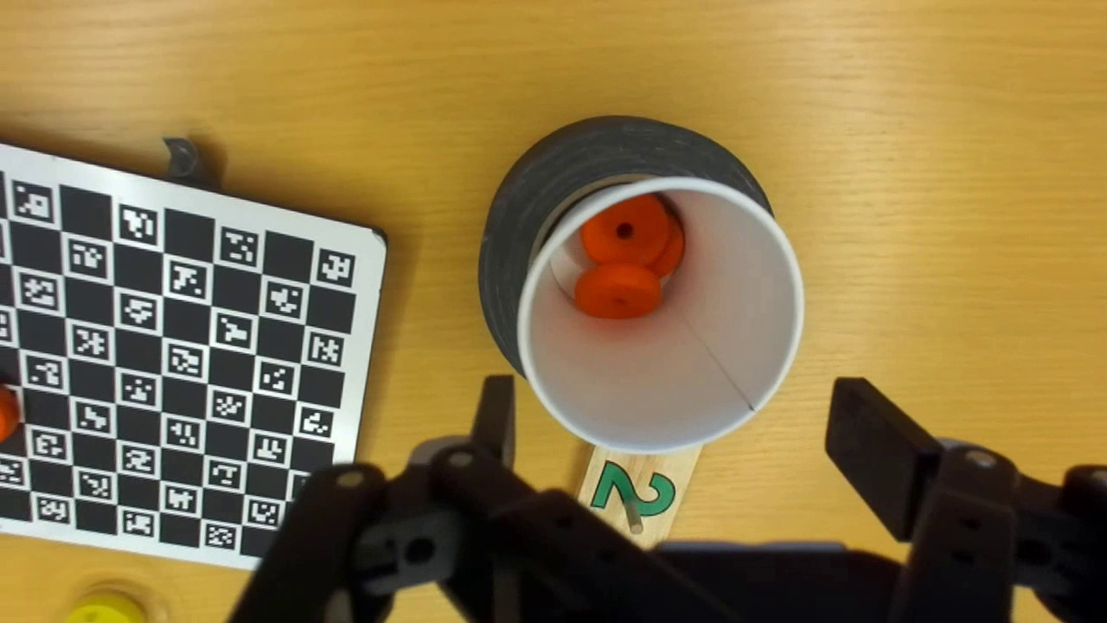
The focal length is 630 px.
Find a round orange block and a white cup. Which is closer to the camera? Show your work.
Round orange block: at (617, 286), depth ≈ 26.7 cm
White cup: at (655, 382), depth ≈ 23.7 cm
Compare the depths: 23.7 < 26.7
Closer: white cup
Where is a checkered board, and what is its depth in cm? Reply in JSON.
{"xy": [190, 297], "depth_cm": 27.4}
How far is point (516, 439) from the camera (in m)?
0.327
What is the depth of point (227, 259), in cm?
26.8
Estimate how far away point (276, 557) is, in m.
0.091
